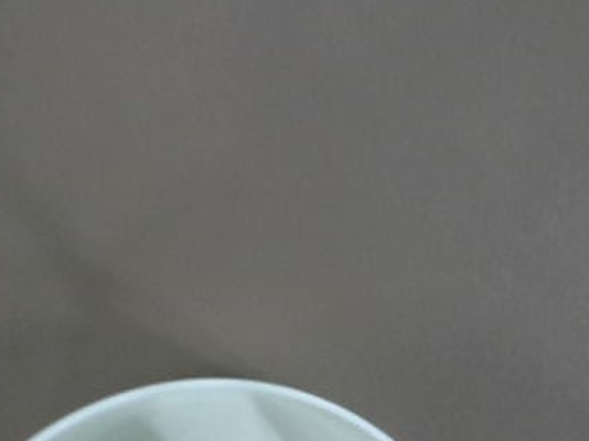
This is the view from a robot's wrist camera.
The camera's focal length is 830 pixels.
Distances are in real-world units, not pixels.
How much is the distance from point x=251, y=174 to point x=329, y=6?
1.8 inches
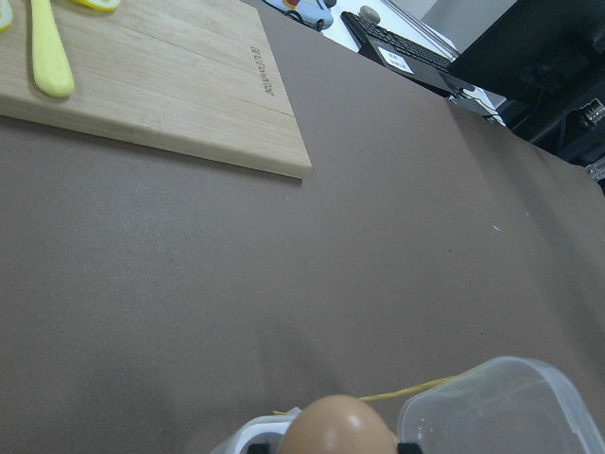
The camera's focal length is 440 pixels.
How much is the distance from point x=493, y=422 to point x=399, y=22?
49.4 inches
